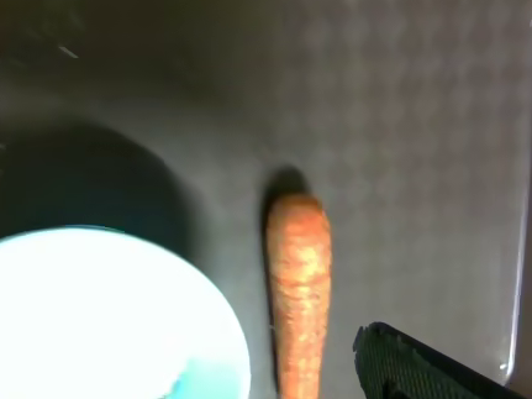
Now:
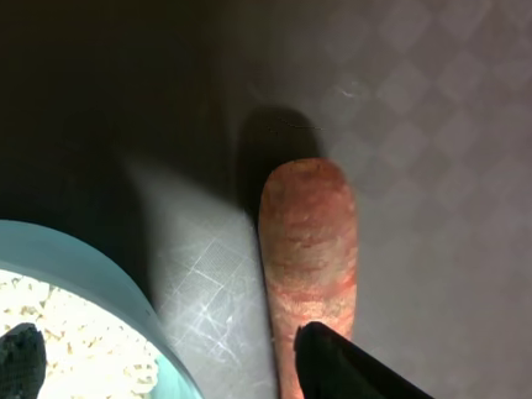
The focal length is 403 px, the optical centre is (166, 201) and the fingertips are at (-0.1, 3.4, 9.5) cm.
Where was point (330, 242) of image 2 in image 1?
[314, 246]
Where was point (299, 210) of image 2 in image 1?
[294, 224]
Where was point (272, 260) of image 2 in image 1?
[276, 258]
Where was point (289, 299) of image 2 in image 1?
[287, 285]
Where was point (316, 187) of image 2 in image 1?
[305, 210]
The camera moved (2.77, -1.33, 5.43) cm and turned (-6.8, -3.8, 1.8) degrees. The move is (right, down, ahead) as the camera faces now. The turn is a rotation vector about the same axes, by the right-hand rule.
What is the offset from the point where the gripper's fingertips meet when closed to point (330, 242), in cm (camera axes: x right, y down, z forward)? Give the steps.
Same point in image 1: (314, 246)
Lens distortion: small
With the camera's turn undone = (314, 246) rotated by (6.8, 3.8, -1.8) degrees = (345, 193)
Shift in y = 193 - 242 = -49 px
Pixels from centre = 193 - 201 = -8 px
Depth = (focal length * move down - pixels from centre * move ahead) / shift = (403 * (-1.33) - (-8) * 5.43) / (-49) = (-535.99 - (-43.44)) / (-49) = -492.55 / (-49) = 10.1 cm
Right of the camera = (x - centre x) * depth / focal length = (330 - 166) * 10.1 / 403 = 4.1 cm
Down from the camera = (y - centre y) * depth / focal length = (242 - 201) * 10.1 / 403 = 1.0 cm
Offset = (right, down, depth) - fingertips = (4.1, 1.0, 10.1) - (-0.1, 3.4, 9.5) = (4.2, -2.4, 0.6) cm
Between the fingers? no
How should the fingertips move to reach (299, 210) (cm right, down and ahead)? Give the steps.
Same point in image 1: (294, 224)
Lens distortion: small
With the camera's turn undone = (294, 224) rotated by (6.8, 3.8, -1.8) degrees = (324, 172)
Shift in y = 172 - 210 = -38 px
Pixels from centre = 172 - 201 = -29 px
Depth = (focal length * move down - pixels from centre * move ahead) / shift = (403 * (-1.33) - (-29) * 5.43) / (-38) = (-535.99 - (-157.47)) / (-38) = -378.52 / (-38) = 10.0 cm
Right of the camera = (x - centre x) * depth / focal length = (299 - 166) * 10.0 / 403 = 3.3 cm
Down from the camera = (y - centre y) * depth / focal length = (210 - 201) * 10.0 / 403 = 0.2 cm
Offset = (right, down, depth) - fingertips = (3.3, 0.2, 10.0) - (-0.1, 3.4, 9.5) = (3.4, -3.2, 0.5) cm
Between the fingers? no
